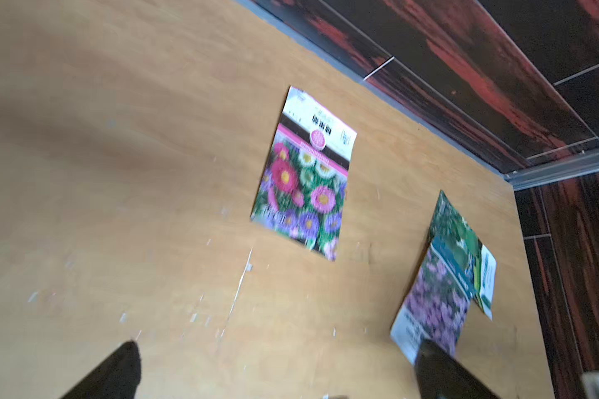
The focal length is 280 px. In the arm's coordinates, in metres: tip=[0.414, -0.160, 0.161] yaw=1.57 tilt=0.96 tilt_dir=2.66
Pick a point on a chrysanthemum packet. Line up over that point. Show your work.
Chrysanthemum packet: at (300, 199)
Spot straight below the gripper: (164, 326)
Gap right in the image ≈ 0.130 m
Gap up in the image ≈ 0.116 m
Image right, in the arm's axes = (cos(yaw), sin(yaw)) = (cos(1.57), sin(1.57)) = (0.001, 1.000)
Image up, in the arm's axes = (-sin(yaw), cos(yaw)) = (-1.000, 0.001)
Move = gap right × image right + gap up × image up = 0.130 × (0.001, 1.000) + 0.116 × (-1.000, 0.001) = (-0.116, 0.130) m
Target = tip + move = (0.414, -0.160) + (-0.116, 0.130) = (0.298, -0.030) m
Distance to move = √((-0.116)² + 0.130²) = 0.174 m
Already lined up (within 0.02 m)? 0.174 ≥ 0.02, so no
